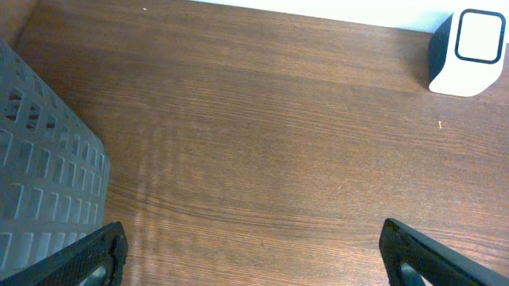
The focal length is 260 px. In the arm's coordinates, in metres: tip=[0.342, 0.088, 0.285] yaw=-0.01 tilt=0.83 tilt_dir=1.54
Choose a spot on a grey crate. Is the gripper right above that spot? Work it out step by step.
Grey crate: at (53, 158)
Spot straight below the gripper: (250, 241)
Gap right in the image ≈ -0.204 m
Gap up in the image ≈ 0.077 m
Image right, in the arm's axes = (cos(yaw), sin(yaw)) = (cos(-0.01), sin(-0.01)) = (1.000, -0.010)
Image up, in the arm's axes = (-sin(yaw), cos(yaw)) = (0.010, 1.000)
Move = gap right * image right + gap up * image up = -0.204 * (1.000, -0.010) + 0.077 * (0.010, 1.000) = (-0.203, 0.079) m
New position = tip + move = (0.342, 0.088) + (-0.203, 0.079) = (0.139, 0.167) m
Distance to move = sqrt((-0.203)^2 + 0.079^2) = 0.218 m
Lined up (within 0.02 m)? 0.218 >= 0.02, so no
